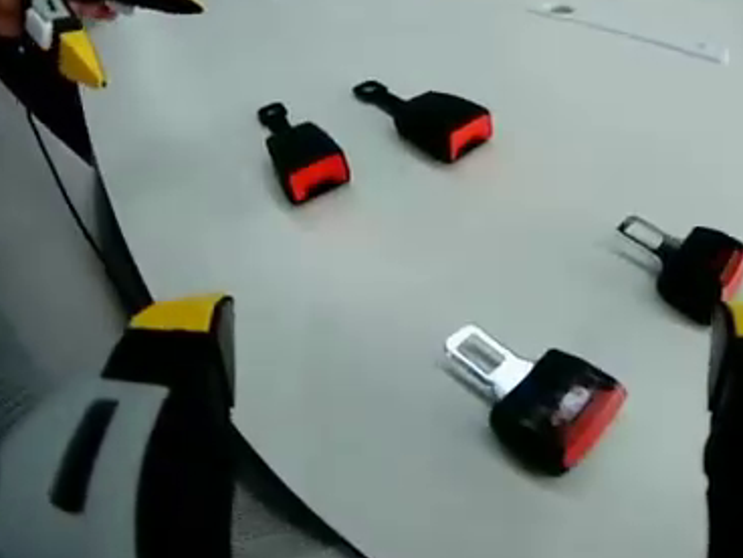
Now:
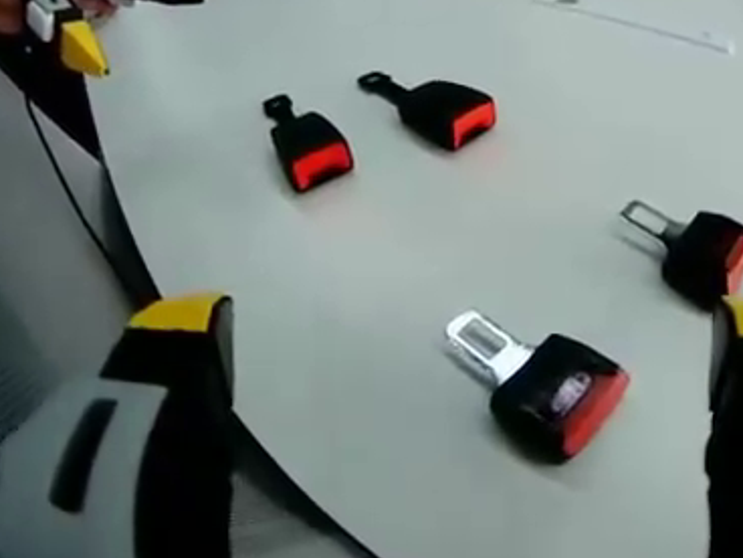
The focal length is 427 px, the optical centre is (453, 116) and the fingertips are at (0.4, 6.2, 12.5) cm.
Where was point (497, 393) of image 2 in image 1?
[497, 407]
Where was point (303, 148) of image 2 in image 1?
[299, 159]
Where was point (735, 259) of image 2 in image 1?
[730, 274]
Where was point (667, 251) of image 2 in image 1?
[662, 266]
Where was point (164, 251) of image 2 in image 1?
[159, 260]
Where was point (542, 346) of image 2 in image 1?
[541, 361]
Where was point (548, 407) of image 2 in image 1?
[547, 421]
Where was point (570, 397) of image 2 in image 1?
[568, 411]
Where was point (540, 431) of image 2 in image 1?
[538, 444]
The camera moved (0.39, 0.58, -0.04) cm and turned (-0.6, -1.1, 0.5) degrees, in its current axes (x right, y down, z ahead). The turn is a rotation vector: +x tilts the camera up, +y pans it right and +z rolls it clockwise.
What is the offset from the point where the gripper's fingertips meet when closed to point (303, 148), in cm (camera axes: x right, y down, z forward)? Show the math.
Same point in image 1: (299, 159)
Lens distortion: small
Corrected for the turn = (299, 159) rotated by (0.6, 1.1, -0.5) degrees = (309, 156)
Parallax in y = 156 - 148 = 8 px, too small to triangulate
Estimated depth ≈ 28.6 cm
Right of the camera ≈ -10.5 cm
Down from the camera ≈ 2.3 cm
Offset = (right, down, depth) - fingertips = (-10.5, 2.3, 28.6) - (0.4, 6.2, 12.5) = (-10.9, -3.9, 16.1) cm
Between the fingers? no
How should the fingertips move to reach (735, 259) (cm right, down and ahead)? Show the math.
Same point in image 1: (730, 274)
Lens distortion: too large to triangulate
Estimated depth ≈ 18.3 cm
Right of the camera ≈ 15.2 cm
Down from the camera ≈ 7.7 cm
Offset = (right, down, depth) - fingertips = (15.2, 7.7, 18.3) - (0.4, 6.2, 12.5) = (14.8, 1.5, 5.8) cm
Between the fingers? no
